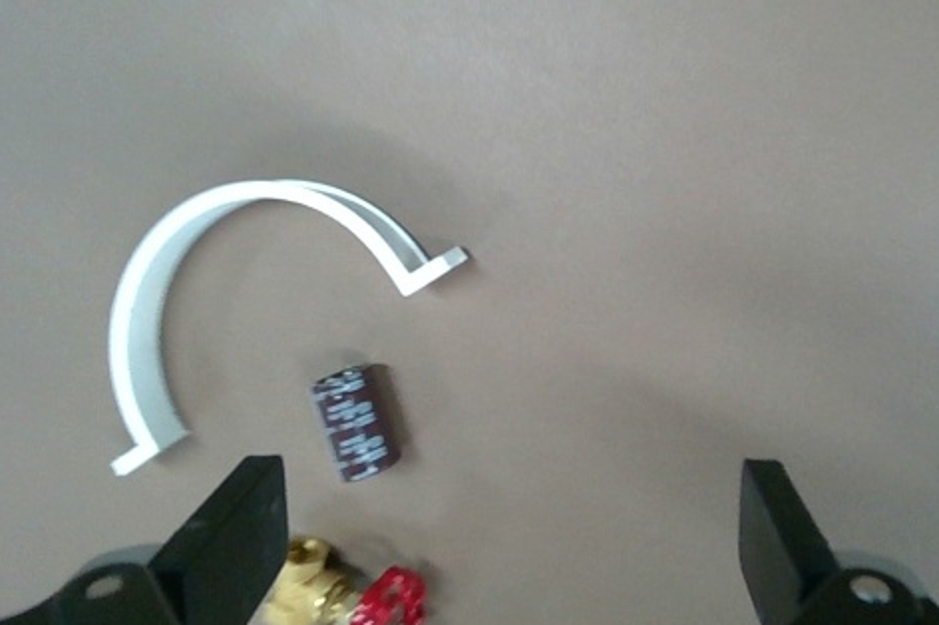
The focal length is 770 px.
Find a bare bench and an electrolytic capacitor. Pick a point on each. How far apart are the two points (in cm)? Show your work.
Bare bench: at (814, 22), depth ≈ 32.8 cm
Electrolytic capacitor: at (355, 422), depth ≈ 34.6 cm
Offset across the image ≈ 26.7 cm
Depth offset = 34.6 − 32.8 = 1.8 cm
Distance = √(offset across the image² + depth offset²) = √(26.7² + 1.8²) = 26.8 cm
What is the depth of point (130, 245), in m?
0.39
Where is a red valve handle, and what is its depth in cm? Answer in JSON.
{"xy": [386, 624], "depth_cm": 33.6}
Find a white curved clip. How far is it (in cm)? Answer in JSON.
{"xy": [148, 301], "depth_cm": 37.5}
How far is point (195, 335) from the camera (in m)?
0.39
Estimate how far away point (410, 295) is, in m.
0.36
